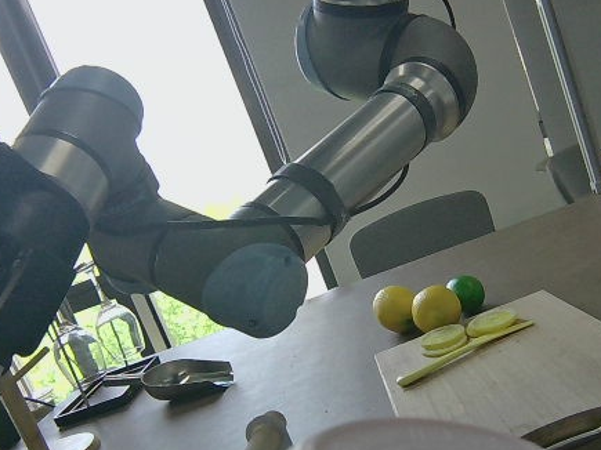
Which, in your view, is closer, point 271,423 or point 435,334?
point 271,423

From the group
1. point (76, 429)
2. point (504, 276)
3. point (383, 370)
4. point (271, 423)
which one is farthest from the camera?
point (76, 429)

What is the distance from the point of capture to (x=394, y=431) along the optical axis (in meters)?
0.182

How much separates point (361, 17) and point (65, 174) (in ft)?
1.179

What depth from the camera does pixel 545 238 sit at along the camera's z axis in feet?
3.639

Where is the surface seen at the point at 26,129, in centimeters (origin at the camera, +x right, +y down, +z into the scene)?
(-18.4, -6.4, 45.7)

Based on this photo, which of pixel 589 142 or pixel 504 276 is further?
pixel 589 142

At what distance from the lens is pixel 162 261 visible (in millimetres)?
483

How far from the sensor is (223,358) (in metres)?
1.166

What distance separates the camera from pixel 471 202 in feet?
5.941

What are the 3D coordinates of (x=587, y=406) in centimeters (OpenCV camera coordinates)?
(23.4, 14.8, 49.9)

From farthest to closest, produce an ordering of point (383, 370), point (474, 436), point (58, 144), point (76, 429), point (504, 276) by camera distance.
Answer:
point (76, 429) > point (504, 276) > point (383, 370) > point (58, 144) > point (474, 436)

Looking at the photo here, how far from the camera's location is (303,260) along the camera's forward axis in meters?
0.501

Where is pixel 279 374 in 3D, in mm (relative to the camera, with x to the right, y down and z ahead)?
(-30, 220, 939)

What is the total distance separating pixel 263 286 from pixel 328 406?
1.132 ft

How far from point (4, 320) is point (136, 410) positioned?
75.6 cm

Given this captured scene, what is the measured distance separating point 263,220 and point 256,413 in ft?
1.388

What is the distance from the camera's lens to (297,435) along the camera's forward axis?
0.706m

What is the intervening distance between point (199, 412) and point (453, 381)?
0.422 m

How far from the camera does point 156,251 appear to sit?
1.587 ft

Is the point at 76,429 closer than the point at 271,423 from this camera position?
No

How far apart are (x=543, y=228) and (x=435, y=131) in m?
0.666

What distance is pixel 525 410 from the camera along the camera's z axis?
53.5 cm
